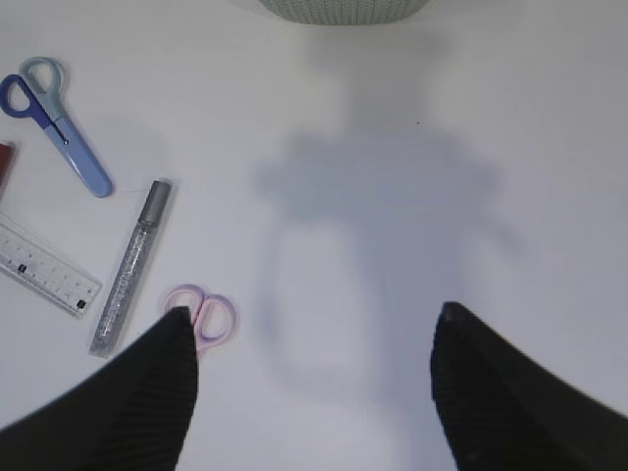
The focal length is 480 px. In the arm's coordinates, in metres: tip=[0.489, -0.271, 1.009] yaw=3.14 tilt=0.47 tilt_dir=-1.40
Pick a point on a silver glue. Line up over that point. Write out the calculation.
Silver glue: pixel (132, 265)
Where the gripper would land: (333, 264)
Error right in the picture ≈ -0.142 m
Error up in the picture ≈ 0.001 m
Picture right, in the arm's axes = (cos(yaw), sin(yaw)) = (cos(3.14), sin(3.14)) = (-1.000, 0.002)
Picture up, in the arm's axes = (-sin(yaw), cos(yaw)) = (-0.002, -1.000)
Move = error right × picture right + error up × picture up = -0.142 × (-1.000, 0.002) + 0.001 × (-0.002, -1.000) = (0.142, -0.001) m
Goal = tip + move = (0.489, -0.271) + (0.142, -0.001) = (0.631, -0.272) m
Distance to move = √(0.142² + (-0.001)²) = 0.142 m
Lined up already (within 0.02 m)? 0.142 ≥ 0.02, so no
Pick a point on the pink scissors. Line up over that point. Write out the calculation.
Pink scissors: pixel (206, 316)
Where the gripper would land: (333, 264)
Error right in the picture ≈ -0.091 m
Error up in the picture ≈ -0.036 m
Picture right, in the arm's axes = (cos(yaw), sin(yaw)) = (cos(3.14), sin(3.14)) = (-1.000, 0.002)
Picture up, in the arm's axes = (-sin(yaw), cos(yaw)) = (-0.002, -1.000)
Move = error right × picture right + error up × picture up = -0.091 × (-1.000, 0.002) + (-0.036) × (-0.002, -1.000) = (0.091, 0.036) m
Goal = tip + move = (0.489, -0.271) + (0.091, 0.036) = (0.580, -0.235) m
Distance to move = √(0.091² + 0.036²) = 0.098 m
Lined up already (within 0.02 m)? 0.098 ≥ 0.02, so no
